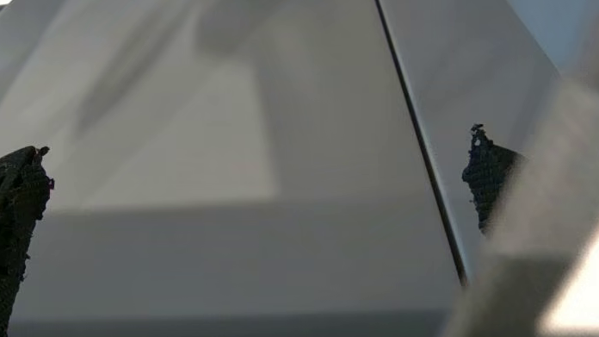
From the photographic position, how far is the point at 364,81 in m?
0.305

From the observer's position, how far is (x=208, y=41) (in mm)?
354

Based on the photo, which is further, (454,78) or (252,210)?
(454,78)

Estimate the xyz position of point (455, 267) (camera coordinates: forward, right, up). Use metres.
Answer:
(0.208, 0.054, -0.035)

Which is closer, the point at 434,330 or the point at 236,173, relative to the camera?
the point at 434,330

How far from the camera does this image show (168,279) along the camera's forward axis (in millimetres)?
208

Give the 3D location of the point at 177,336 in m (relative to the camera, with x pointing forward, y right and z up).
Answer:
(0.188, -0.043, -0.058)

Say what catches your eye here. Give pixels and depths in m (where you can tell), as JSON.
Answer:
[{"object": "pale blurred slab", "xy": [582, 235]}, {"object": "tiled wall", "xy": [169, 88], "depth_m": 0.314}]

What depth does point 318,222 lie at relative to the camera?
0.748ft

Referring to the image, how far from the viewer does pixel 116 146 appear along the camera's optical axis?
0.274 metres

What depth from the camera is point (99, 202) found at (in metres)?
0.242

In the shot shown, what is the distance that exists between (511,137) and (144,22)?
254mm

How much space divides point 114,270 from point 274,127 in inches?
4.31

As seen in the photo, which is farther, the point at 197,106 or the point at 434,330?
the point at 197,106

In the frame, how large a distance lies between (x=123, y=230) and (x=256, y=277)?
6.4 centimetres

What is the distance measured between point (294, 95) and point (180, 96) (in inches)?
2.52

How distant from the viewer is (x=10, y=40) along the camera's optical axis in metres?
0.384

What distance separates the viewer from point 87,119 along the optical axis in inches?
11.59
